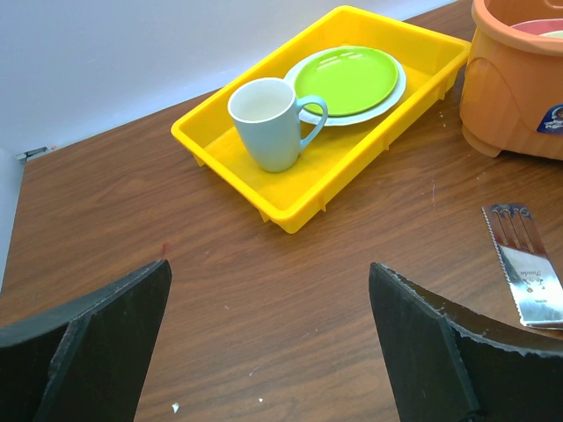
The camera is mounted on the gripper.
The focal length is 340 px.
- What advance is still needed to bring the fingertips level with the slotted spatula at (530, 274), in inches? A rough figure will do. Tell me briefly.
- The slotted spatula at (530, 274): 4 inches.
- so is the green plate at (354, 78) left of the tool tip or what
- nope
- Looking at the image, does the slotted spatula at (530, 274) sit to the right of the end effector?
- yep
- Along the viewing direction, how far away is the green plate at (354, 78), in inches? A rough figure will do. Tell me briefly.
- Its depth is about 20 inches.
